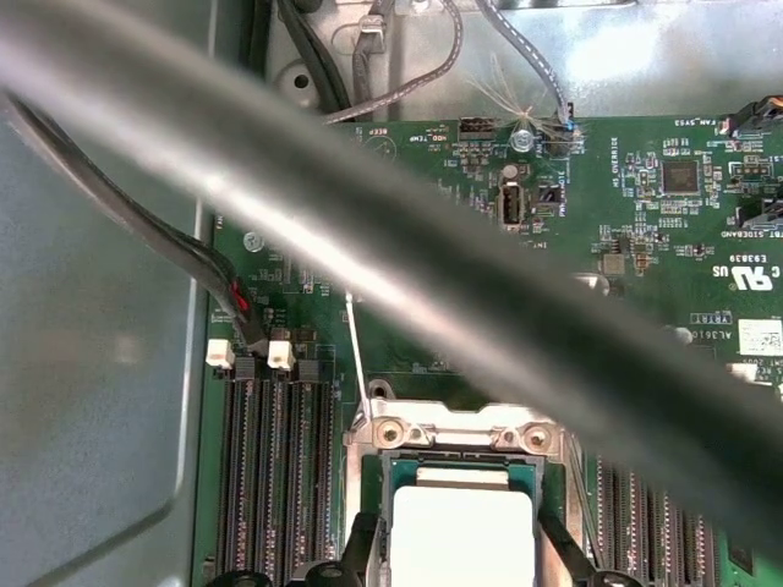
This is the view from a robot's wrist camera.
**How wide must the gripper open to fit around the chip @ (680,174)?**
about 1.1 centimetres

